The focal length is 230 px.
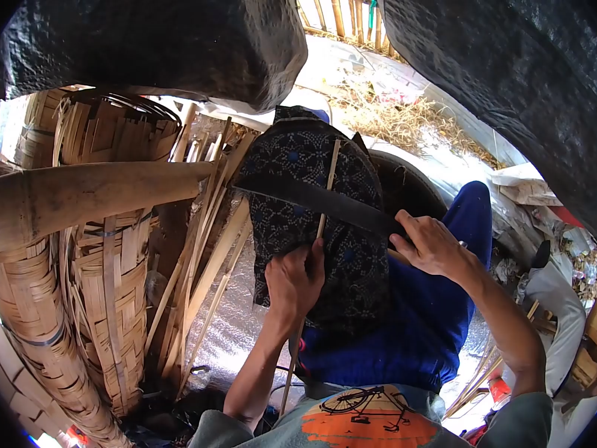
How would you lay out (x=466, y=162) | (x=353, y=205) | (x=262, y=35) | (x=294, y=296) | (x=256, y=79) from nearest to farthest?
(x=294, y=296) < (x=353, y=205) < (x=262, y=35) < (x=256, y=79) < (x=466, y=162)

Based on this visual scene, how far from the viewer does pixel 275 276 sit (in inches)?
12.15

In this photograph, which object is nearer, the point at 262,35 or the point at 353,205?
the point at 353,205

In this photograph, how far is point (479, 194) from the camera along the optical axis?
0.428 m

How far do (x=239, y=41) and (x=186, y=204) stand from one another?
1.396 feet

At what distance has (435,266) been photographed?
29.0 centimetres

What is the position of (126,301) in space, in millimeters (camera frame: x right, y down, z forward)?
(-442, 205, 443)

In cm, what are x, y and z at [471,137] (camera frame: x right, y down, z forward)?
(83.8, -41.1, 81.6)

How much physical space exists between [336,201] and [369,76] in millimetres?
859

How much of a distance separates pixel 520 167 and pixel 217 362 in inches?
55.02

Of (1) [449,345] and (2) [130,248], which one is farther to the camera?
(2) [130,248]

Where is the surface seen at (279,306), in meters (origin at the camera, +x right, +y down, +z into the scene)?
(-0.025, 0.111, 0.295)

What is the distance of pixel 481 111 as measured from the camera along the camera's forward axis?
37.8 cm

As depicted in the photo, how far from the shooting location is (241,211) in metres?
0.482

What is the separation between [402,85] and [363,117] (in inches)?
10.27

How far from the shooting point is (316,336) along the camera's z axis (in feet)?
1.170

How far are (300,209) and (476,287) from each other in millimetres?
292

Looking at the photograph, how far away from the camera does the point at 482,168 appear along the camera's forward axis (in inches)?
32.73

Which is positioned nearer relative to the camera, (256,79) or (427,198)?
(256,79)

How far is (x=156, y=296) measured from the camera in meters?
0.623

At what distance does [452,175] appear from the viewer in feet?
2.651

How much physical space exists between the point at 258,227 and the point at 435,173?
31.55 inches

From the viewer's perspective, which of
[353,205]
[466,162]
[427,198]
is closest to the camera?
[353,205]
